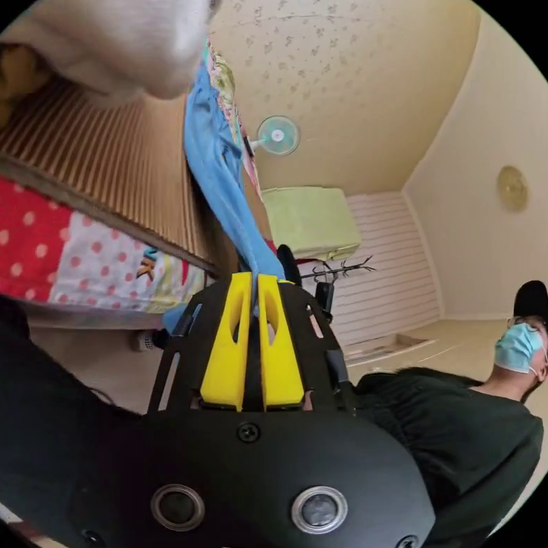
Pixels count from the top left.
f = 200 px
| estimated depth of the spot at (295, 210) | 285 cm |
| green cabinet (x, y) | (311, 220) |
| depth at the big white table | Not in this picture |
| depth of the spot at (175, 211) | 29 cm |
